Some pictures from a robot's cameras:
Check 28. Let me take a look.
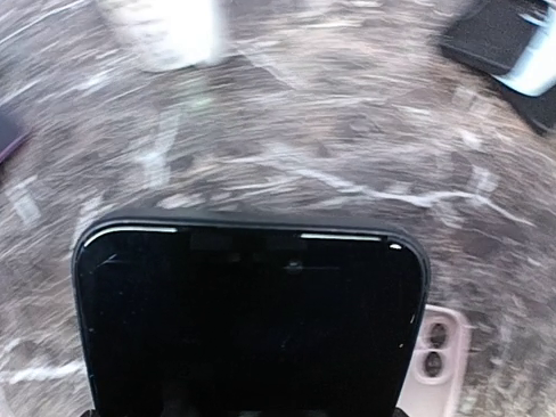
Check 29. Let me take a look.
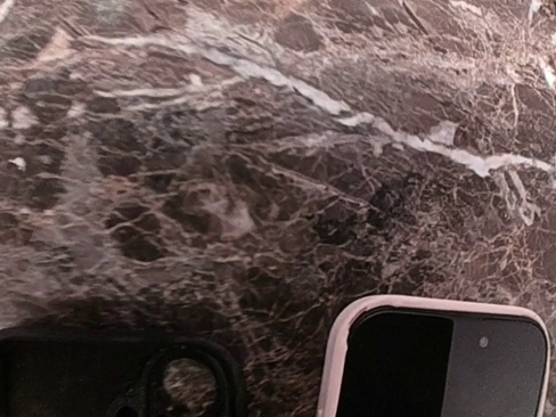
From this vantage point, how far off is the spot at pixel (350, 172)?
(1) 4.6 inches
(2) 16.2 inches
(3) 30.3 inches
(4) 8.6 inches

1

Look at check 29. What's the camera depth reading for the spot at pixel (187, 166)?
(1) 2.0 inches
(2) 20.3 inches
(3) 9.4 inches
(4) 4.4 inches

4

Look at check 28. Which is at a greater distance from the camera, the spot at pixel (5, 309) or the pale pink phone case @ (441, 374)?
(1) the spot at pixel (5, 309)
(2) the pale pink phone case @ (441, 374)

1

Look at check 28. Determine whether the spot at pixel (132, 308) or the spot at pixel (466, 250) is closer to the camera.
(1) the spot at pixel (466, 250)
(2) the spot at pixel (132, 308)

2

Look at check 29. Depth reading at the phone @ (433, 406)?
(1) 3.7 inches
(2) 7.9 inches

1

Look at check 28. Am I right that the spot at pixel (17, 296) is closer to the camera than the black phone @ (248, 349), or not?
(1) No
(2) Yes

1

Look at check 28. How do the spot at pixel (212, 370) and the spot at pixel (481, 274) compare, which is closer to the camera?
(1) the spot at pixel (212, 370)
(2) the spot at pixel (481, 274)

1

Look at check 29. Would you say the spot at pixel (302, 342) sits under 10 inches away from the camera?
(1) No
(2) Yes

2

